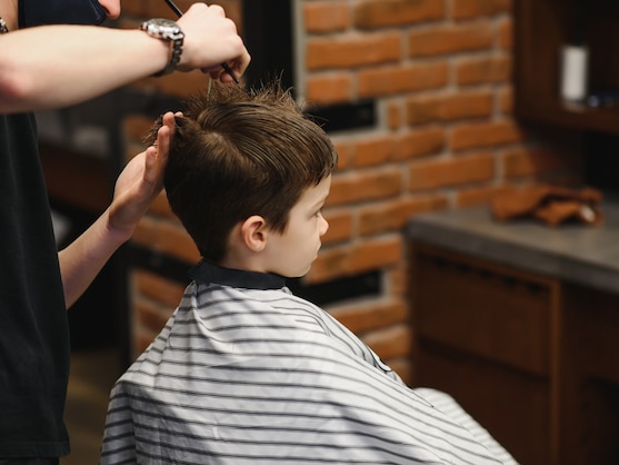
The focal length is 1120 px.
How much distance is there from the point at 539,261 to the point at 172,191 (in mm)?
1438

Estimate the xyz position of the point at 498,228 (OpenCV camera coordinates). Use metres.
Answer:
(0.51, -0.01, 2.99)

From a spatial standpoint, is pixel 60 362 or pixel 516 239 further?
pixel 516 239

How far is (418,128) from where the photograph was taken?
3.10 m

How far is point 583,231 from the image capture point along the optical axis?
2928 mm

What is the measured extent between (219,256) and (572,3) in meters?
1.95

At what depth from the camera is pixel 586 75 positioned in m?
3.19

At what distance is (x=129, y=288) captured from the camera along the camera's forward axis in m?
3.50

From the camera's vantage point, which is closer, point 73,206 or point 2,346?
point 2,346

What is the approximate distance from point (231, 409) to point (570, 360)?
4.89 ft

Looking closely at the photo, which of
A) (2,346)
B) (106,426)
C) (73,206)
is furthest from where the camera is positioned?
(73,206)

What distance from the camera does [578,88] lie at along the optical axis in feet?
10.4

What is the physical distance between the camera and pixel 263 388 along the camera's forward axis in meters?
1.56

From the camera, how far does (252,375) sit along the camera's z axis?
1.56 meters

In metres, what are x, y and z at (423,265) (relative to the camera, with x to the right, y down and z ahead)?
(0.32, 0.09, 3.16)

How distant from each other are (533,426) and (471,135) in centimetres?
85

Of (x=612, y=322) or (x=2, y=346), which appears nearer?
(x=2, y=346)

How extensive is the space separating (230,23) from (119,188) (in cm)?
34

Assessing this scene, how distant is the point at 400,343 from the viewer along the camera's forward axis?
127 inches

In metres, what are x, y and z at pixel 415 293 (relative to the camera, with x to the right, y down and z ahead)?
(0.30, 0.17, 3.20)

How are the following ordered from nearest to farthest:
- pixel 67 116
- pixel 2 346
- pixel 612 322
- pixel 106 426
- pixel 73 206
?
pixel 2 346
pixel 106 426
pixel 612 322
pixel 67 116
pixel 73 206

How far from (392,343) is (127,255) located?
88 centimetres

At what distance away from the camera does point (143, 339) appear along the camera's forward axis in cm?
346
